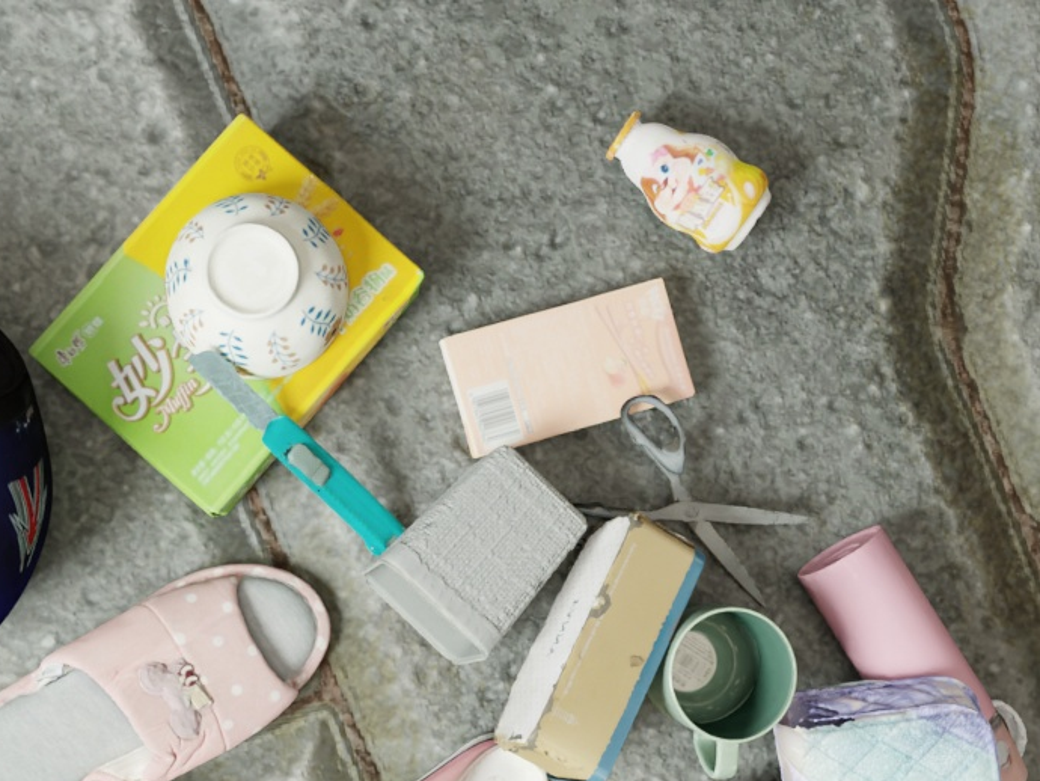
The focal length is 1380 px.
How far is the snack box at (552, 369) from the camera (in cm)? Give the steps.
Edge pixels: (455, 399), (680, 336)
Physical span ≈ 15.8 cm
Span in pixels = √((680 - 455)² + (399 - 336)²) = 234 px
Distance from the camera = focal length · physical span / span in pixels = 1380 · 15.8 / 234 = 93.2 cm
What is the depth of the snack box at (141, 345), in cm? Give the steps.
Edge pixels: (338, 193), (122, 439)
Physical span ≈ 21.2 cm
Span in pixels = √((338 - 122)² + (439 - 193)²) = 327 px
Distance from the camera = focal length · physical span / span in pixels = 1380 · 21.2 / 327 = 89.5 cm
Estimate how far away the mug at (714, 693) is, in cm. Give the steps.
Edge pixels: (790, 642), (696, 755)
Physical span ≈ 9.6 cm
Span in pixels = √((790 - 696)² + (755 - 642)²) = 147 px
Distance from the camera = focal length · physical span / span in pixels = 1380 · 9.6 / 147 = 90.1 cm
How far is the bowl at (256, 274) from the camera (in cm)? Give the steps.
Edge pixels: (163, 286), (349, 286)
Physical span ≈ 11.2 cm
Span in pixels = 349 - 163 = 186 px
Distance from the camera = focal length · physical span / span in pixels = 1380 · 11.2 / 186 = 83.1 cm
